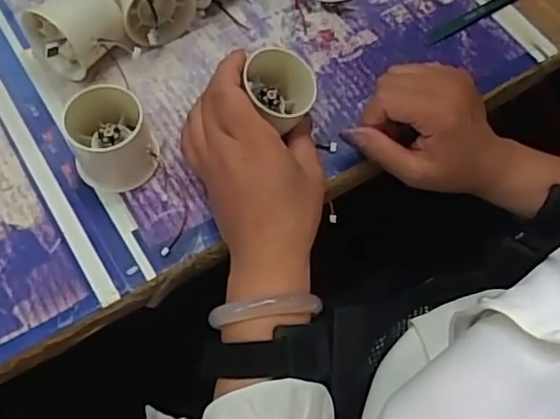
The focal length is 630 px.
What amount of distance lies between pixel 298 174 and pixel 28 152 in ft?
0.66

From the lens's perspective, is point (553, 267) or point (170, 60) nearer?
point (553, 267)

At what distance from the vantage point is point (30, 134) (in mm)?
458

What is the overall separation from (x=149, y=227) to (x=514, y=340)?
9.54 inches

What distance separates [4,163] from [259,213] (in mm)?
196

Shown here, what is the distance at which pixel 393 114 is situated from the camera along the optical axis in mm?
415

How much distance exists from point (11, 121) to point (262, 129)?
7.98 inches

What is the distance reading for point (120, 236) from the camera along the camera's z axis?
418 mm

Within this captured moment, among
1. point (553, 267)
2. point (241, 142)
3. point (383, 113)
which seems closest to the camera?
point (553, 267)

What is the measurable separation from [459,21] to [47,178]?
1.116 feet

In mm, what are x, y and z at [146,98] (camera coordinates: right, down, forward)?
(-99, -82, 469)

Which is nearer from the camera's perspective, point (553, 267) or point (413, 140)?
point (553, 267)

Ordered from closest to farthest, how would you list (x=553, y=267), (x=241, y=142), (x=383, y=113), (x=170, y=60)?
(x=553, y=267) < (x=241, y=142) < (x=383, y=113) < (x=170, y=60)

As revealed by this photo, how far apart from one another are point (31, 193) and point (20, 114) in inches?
2.76

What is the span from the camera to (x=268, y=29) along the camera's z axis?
503mm

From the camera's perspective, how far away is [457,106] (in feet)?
1.37

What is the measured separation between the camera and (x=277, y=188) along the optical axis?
0.38 meters

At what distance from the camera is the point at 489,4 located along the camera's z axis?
51.1 centimetres

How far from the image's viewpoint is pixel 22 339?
0.39 m

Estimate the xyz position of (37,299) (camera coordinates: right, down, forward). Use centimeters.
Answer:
(-15.3, 5.7, 39.9)

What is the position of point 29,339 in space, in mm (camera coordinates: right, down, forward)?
(-154, 80, 388)

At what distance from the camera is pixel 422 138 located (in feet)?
1.38
